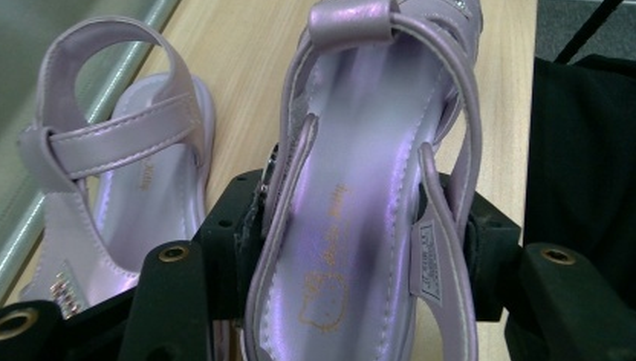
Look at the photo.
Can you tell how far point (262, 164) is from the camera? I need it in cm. I'd say 16.5 cm.
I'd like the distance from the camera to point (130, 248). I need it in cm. 14.3 cm, roughly.
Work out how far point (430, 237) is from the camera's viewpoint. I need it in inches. Looks like 3.1 in.
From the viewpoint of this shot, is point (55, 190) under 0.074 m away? nope
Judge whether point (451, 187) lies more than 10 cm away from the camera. nope
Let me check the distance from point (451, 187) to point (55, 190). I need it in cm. Roughly 11.8 cm.
